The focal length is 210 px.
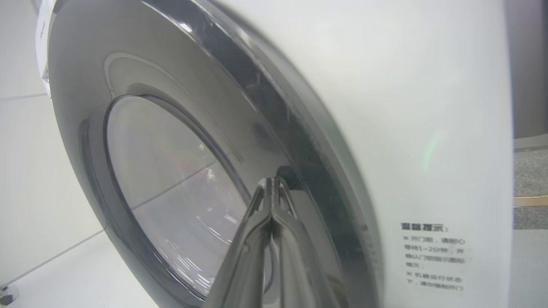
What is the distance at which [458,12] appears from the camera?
0.079m

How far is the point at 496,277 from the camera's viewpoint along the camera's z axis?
3.90 inches

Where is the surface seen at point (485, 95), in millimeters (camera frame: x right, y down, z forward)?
(89, -24, 83)

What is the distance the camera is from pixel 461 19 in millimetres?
79

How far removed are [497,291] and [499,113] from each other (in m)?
0.093

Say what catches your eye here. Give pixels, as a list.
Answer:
- printed text (433, 256)

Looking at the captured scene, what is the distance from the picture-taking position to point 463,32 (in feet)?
0.264

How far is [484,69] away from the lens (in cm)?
8.1

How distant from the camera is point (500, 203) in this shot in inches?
3.62

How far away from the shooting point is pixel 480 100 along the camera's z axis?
0.084 meters

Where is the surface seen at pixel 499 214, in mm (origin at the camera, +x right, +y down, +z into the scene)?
(107, 29, 93)

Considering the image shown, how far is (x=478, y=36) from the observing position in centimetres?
7.8
